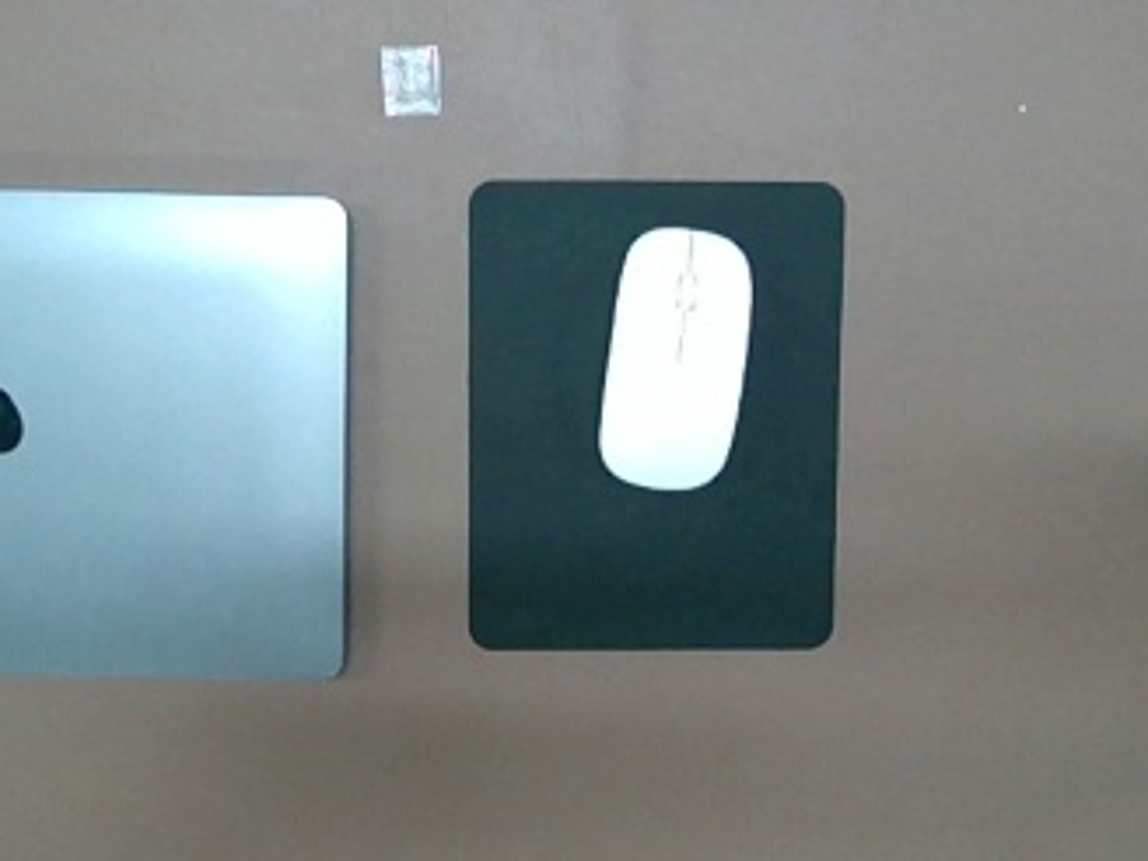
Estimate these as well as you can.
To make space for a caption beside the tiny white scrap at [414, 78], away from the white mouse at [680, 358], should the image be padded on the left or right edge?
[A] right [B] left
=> [B] left
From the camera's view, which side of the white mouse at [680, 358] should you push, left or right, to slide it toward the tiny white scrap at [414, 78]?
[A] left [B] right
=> [B] right
